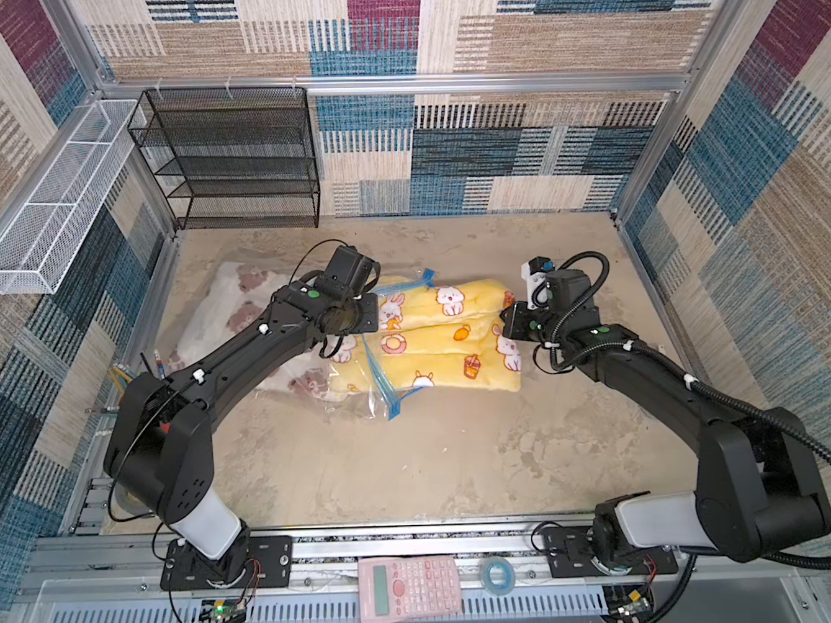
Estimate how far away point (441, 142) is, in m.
1.098
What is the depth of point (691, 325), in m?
1.009
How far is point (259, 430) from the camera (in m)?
0.889
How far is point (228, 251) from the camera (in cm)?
116.0
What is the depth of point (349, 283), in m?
0.677
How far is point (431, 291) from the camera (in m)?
0.936
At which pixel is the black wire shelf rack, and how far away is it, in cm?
(229, 159), 113.2 cm
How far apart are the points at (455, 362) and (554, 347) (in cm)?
23.9
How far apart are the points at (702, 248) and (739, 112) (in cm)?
26.8
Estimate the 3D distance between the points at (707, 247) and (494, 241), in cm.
44.2
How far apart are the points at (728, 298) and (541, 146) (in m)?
0.496
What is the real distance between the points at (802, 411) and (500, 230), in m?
0.666
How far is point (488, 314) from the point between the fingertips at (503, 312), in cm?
3.0
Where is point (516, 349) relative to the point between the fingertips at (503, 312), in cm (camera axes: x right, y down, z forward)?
1.8, 6.6, -2.9
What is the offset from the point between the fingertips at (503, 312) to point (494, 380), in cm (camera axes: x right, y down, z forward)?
-2.7, 12.1, -4.1
